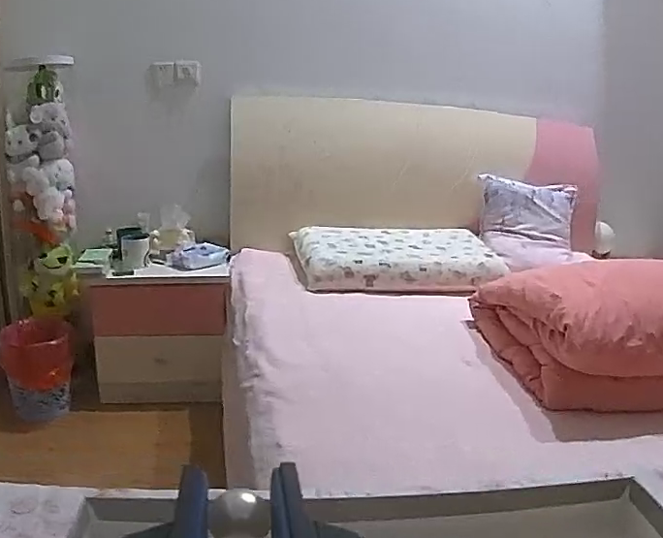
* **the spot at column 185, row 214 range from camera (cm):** 210.7
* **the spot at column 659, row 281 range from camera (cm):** 124.9
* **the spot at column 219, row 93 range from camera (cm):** 206.3
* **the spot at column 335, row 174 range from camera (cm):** 213.5
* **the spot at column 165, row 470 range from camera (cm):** 156.2
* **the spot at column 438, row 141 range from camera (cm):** 218.0
